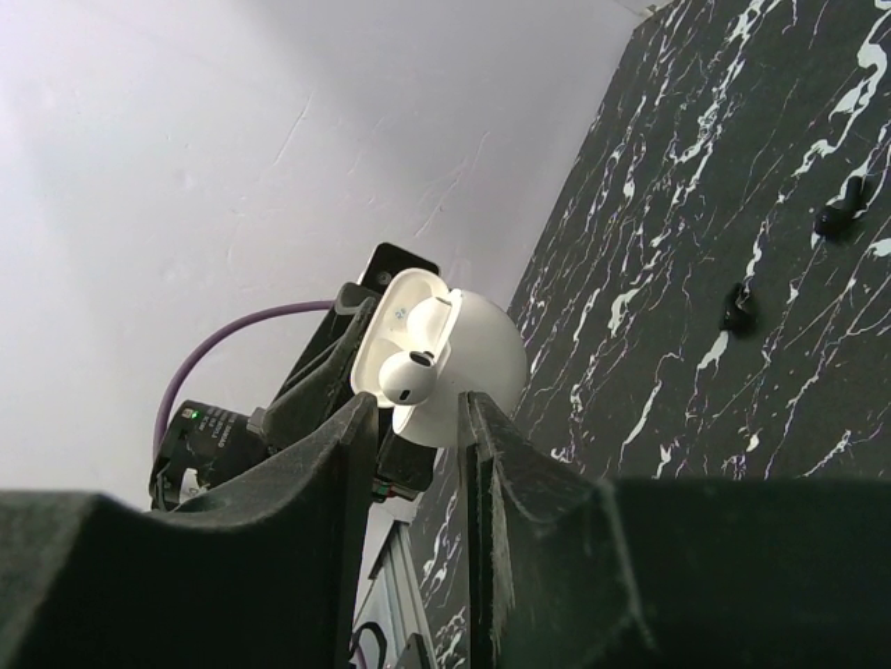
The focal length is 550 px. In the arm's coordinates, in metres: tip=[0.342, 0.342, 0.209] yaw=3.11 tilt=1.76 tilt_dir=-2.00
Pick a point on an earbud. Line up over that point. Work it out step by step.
Earbud: at (409, 372)
Going straight down, the gripper lands at: (416, 401)
Gap right in the picture ≈ 0.006 m
Gap up in the picture ≈ 0.003 m
Picture right, in the arm's axes = (cos(yaw), sin(yaw)) = (cos(3.11), sin(3.11)) = (-1.000, 0.032)
Picture up, in the arm's axes = (-sin(yaw), cos(yaw)) = (-0.032, -1.000)
Move = gap right × picture right + gap up × picture up = 0.006 × (-1.000, 0.032) + 0.003 × (-0.032, -1.000) = (-0.006, -0.003) m
New position = tip + move = (0.342, 0.342) + (-0.006, -0.003) = (0.336, 0.339) m
Length of the move = √((-0.006)² + (-0.003)²) = 0.007 m
Lined up already (within 0.02 m)? 0.007 < 0.02, so yes
